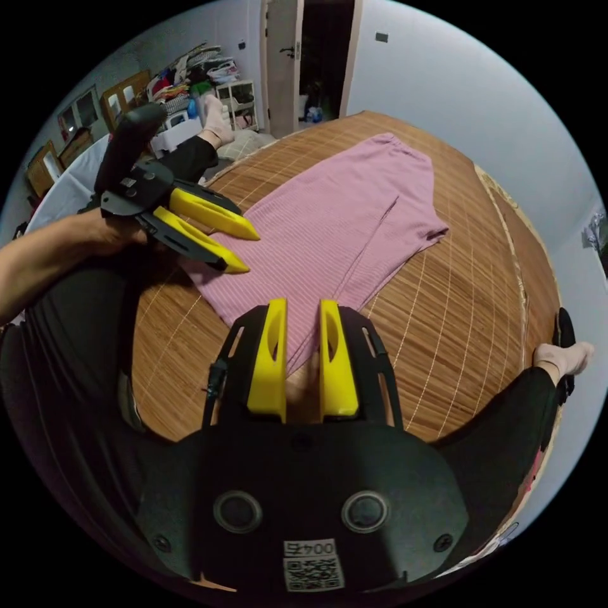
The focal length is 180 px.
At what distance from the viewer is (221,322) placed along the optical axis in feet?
0.724

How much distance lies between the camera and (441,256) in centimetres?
28.2

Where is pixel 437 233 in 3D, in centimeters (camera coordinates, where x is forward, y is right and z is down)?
(27.8, 26.6, -15.0)

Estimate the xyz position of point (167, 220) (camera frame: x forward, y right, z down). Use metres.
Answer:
(0.161, -0.168, -0.107)

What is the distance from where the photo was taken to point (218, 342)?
213mm

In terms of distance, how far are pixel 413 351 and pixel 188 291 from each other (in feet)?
1.118

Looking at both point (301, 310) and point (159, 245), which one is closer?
point (301, 310)

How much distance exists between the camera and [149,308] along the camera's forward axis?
0.728ft

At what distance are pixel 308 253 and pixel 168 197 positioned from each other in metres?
0.217

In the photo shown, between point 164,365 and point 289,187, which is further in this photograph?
point 289,187

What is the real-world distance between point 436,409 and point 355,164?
531 millimetres

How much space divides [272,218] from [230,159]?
0.497m

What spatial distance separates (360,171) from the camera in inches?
13.02

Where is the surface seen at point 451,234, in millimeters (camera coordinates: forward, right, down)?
(308, 343, -172)

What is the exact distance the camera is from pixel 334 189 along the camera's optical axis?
0.291 meters

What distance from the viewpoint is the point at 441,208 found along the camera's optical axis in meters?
0.341

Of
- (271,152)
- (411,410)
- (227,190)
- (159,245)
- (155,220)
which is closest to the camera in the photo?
(155,220)

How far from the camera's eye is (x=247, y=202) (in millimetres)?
294

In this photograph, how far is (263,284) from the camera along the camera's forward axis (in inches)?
8.83

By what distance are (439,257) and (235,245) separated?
0.369 metres

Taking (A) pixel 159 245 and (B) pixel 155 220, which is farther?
(A) pixel 159 245

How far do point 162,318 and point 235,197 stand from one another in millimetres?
262

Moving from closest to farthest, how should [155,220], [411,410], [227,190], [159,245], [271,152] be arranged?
[155,220], [411,410], [159,245], [227,190], [271,152]
